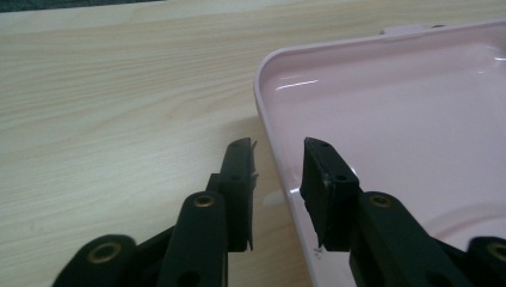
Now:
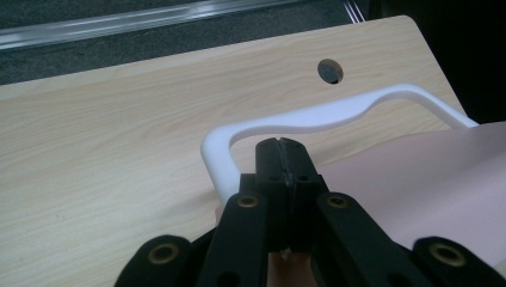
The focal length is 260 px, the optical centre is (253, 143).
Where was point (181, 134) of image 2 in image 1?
[225, 117]
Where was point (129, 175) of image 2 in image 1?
[143, 173]
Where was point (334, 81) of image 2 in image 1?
hidden
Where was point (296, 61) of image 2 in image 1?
[396, 24]
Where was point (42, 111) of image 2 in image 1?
[20, 62]
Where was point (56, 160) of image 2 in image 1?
[37, 141]
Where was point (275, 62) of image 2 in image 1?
[366, 23]
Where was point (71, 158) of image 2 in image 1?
[58, 139]
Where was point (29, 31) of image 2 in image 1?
out of view
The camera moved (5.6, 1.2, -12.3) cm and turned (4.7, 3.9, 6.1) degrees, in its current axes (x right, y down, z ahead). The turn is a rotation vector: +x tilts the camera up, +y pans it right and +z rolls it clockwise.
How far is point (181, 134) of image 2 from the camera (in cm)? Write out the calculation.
Match in image 1: (225, 117)
Lens distortion: small
Without the rotation = (225, 117) rotated by (-4.7, -3.9, -6.1) degrees = (206, 142)
Parallax in x = 206 - 181 = 25 px
Pixels from centre = 206 - 253 = -47 px
Depth = (focal length × move right - pixels from centre × move ahead) / parallax = (260 × 5.6 - (-47) × (-12.3)) / 25 = (1456 - 578.1) / 25 = 877.9 / 25 = 35.1 cm
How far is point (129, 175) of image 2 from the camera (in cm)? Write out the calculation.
Match in image 1: (143, 173)
Lens distortion: small
Without the rotation = (143, 173) rotated by (-4.7, -3.9, -6.1) degrees = (125, 209)
Parallax in y = 209 - 175 = 34 px
Pixels from centre = 209 - 143 = 66 px
Depth = (focal length × move down - pixels from centre × move ahead) / parallax = (260 × 1.2 - 66 × (-12.3)) / 34 = (312 - (-811.8)) / 34 = 1123.8 / 34 = 33.1 cm
